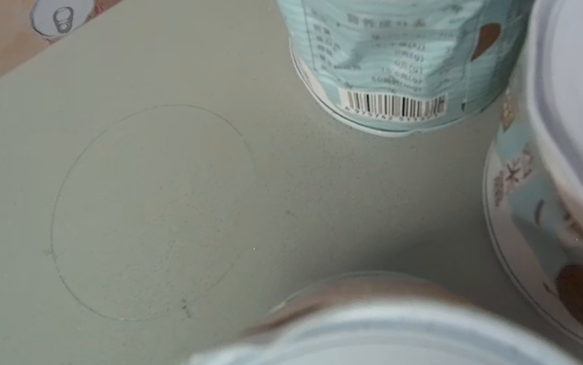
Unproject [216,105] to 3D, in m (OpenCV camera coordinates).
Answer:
(-0.022, -0.024, 0.157)

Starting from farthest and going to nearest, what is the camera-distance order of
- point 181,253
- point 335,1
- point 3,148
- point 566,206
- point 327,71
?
point 3,148
point 181,253
point 327,71
point 335,1
point 566,206

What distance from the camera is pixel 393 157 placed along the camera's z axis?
0.137 meters

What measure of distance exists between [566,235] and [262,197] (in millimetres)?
86

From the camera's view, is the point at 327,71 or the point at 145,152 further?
the point at 145,152

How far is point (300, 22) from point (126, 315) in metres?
0.087

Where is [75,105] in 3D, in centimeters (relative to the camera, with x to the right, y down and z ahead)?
(-6.7, -2.4, 16.8)

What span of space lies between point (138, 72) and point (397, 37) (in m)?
0.100

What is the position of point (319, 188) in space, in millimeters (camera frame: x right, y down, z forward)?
(9, 1, 140)

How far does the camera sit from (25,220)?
0.520 ft

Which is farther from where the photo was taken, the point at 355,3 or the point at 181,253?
the point at 181,253

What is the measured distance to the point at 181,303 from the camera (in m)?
0.139

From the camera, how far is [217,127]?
0.505 ft

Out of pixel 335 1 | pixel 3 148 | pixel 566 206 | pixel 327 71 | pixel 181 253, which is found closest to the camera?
pixel 566 206

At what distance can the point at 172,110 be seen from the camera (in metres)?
0.159

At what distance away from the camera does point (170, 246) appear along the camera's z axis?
0.145 m

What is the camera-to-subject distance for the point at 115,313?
0.469 ft

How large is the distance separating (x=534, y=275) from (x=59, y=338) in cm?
12.3

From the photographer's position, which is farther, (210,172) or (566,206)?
(210,172)

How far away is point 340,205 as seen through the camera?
137mm

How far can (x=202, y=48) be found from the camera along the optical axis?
164 millimetres

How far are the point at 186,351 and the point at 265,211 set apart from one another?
0.038 meters

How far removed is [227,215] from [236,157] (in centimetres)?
1.7
